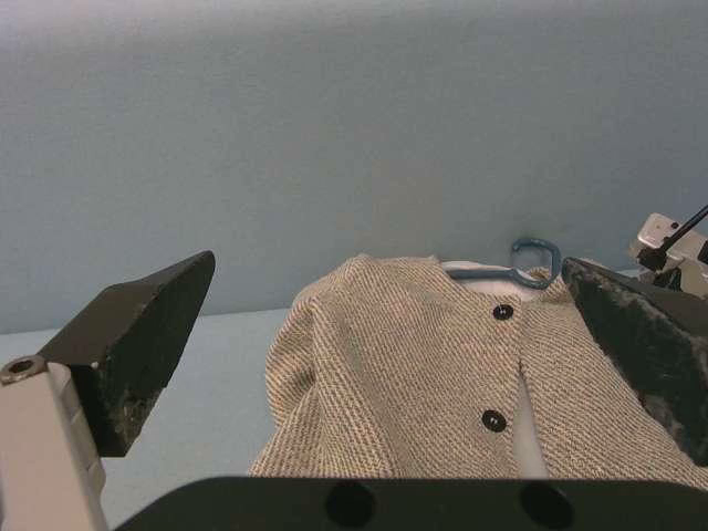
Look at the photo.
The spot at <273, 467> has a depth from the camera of 27.1 centimetres.
